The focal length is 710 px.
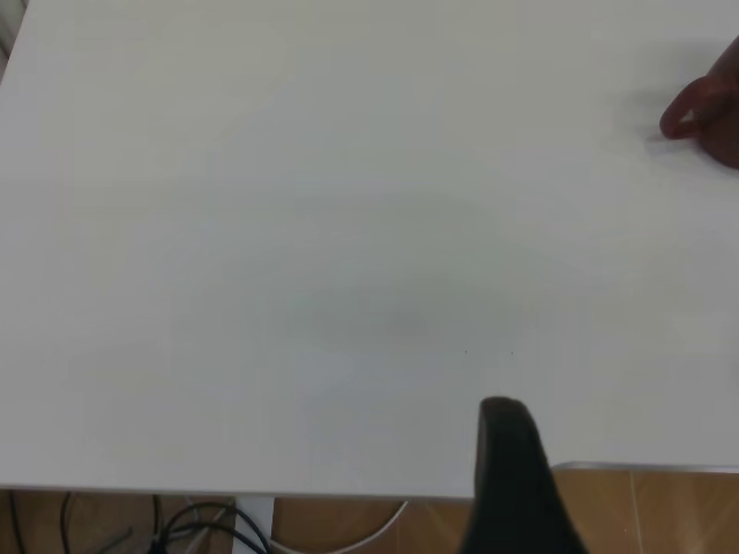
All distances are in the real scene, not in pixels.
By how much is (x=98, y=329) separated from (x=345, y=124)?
0.253 metres

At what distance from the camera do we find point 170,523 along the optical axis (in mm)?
1240

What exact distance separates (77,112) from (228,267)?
198 mm

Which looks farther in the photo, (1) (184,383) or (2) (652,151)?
(2) (652,151)

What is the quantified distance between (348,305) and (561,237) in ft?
0.565

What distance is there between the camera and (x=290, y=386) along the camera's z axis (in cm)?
49.5

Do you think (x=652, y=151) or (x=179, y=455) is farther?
(x=652, y=151)

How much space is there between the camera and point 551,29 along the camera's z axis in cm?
62.9

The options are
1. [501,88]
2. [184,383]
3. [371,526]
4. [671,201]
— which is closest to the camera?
[184,383]

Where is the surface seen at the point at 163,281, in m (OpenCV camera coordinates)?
(-0.160, -0.003, 0.530)

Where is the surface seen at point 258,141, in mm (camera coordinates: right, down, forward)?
(-98, -119, 582)

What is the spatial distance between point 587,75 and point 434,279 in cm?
23.5

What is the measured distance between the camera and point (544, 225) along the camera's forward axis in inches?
21.54

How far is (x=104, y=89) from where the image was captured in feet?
1.985

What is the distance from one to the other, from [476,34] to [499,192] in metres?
0.163

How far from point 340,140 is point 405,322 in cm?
17.0

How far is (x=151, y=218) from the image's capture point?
55.2 cm

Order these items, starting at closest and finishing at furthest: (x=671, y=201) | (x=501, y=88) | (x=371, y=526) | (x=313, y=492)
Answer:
(x=313, y=492) → (x=671, y=201) → (x=501, y=88) → (x=371, y=526)

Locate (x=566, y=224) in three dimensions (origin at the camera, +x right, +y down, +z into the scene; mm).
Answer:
(146, -47, 547)

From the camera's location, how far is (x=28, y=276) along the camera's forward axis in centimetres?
53.2

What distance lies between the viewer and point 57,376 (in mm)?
499

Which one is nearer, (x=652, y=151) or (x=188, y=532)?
(x=652, y=151)

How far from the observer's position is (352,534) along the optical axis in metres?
1.238
